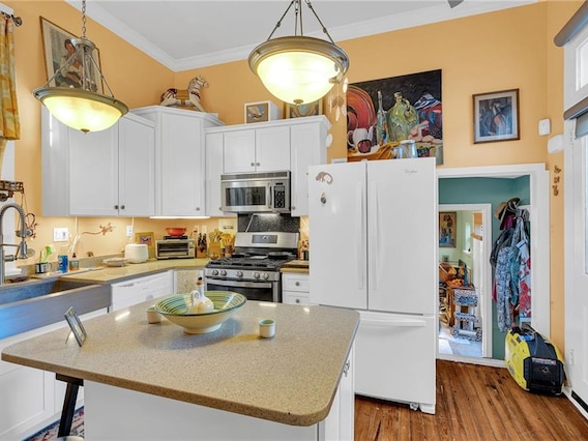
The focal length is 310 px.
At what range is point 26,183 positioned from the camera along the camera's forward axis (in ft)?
8.01

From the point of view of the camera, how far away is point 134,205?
3.03 metres

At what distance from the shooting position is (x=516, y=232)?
9.29 feet

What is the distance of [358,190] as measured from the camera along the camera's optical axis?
2327 millimetres

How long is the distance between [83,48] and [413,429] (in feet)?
9.53

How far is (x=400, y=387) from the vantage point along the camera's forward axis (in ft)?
7.40

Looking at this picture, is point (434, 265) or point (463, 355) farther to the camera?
point (463, 355)

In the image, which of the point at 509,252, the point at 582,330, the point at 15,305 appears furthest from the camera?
the point at 509,252

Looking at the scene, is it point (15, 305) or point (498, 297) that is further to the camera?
point (498, 297)

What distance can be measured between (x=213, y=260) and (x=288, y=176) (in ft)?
3.86

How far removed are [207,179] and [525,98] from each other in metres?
3.11

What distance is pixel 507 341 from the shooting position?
275cm

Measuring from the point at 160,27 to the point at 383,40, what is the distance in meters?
2.25

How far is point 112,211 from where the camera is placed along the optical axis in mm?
2822

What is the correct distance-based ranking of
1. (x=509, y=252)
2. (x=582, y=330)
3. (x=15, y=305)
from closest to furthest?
(x=15, y=305) < (x=582, y=330) < (x=509, y=252)

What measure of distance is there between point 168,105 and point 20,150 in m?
1.48

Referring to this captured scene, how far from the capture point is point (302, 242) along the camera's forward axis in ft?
10.9

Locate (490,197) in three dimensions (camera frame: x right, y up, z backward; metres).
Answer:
(1.98, 0.23, -3.12)

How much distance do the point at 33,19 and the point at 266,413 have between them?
3.34m

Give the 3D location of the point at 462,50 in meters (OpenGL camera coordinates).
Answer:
(1.55, 1.57, -2.86)

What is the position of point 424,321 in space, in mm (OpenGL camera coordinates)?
(927, -714, -2198)

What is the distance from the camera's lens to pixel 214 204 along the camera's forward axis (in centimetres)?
341

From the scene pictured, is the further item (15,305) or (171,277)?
(171,277)
